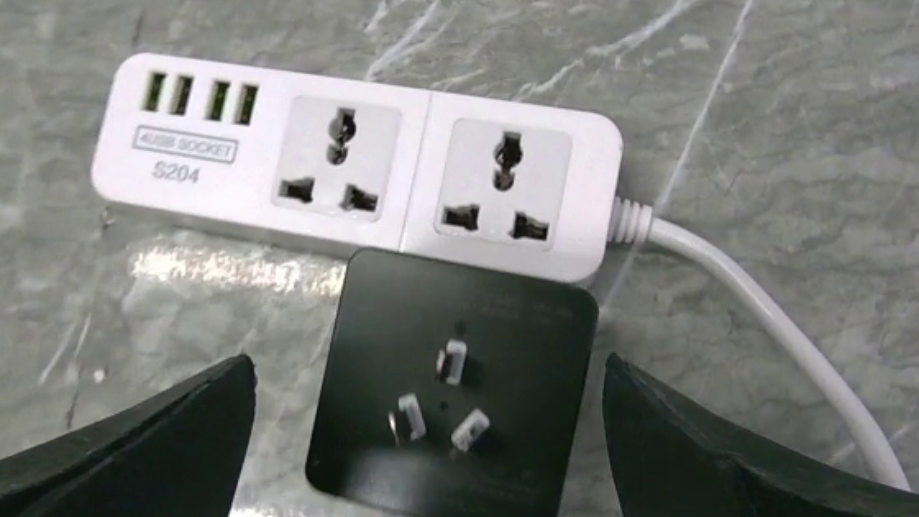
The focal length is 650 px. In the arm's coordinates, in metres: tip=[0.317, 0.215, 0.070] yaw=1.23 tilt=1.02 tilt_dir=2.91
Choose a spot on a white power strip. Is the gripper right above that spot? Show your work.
White power strip: at (288, 158)
Going straight down, the gripper lands at: (441, 376)
Gap right in the image ≈ -0.048 m
Gap up in the image ≈ 0.065 m
Image right, in the arm's axes = (cos(yaw), sin(yaw)) = (cos(1.23), sin(1.23)) = (0.334, 0.942)
Image up, in the arm's axes = (-sin(yaw), cos(yaw)) = (-0.942, 0.334)
Move = gap right × image right + gap up × image up = -0.048 × (0.334, 0.942) + 0.065 × (-0.942, 0.334) = (-0.077, -0.024) m
Goal = tip + move = (0.317, 0.215) + (-0.077, -0.024) = (0.240, 0.191) m
Distance to move = √((-0.077)² + (-0.024)²) = 0.081 m
Lined up (within 0.02 m)? 0.081 ≥ 0.02, so no
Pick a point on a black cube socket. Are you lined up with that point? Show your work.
Black cube socket: at (524, 330)
Going straight down, the gripper lands at: (441, 376)
Gap right in the image ≈ 0.021 m
Gap up in the image ≈ 0.012 m
Image right, in the arm's axes = (cos(yaw), sin(yaw)) = (cos(1.23), sin(1.23)) = (0.334, 0.942)
Image up, in the arm's axes = (-sin(yaw), cos(yaw)) = (-0.942, 0.334)
Move = gap right × image right + gap up × image up = 0.021 × (0.334, 0.942) + 0.012 × (-0.942, 0.334) = (-0.004, 0.024) m
Goal = tip + move = (0.317, 0.215) + (-0.004, 0.024) = (0.313, 0.239) m
Distance to move = √((-0.004)² + 0.024²) = 0.024 m
Lined up (within 0.02 m)? 0.024 ≥ 0.02, so no
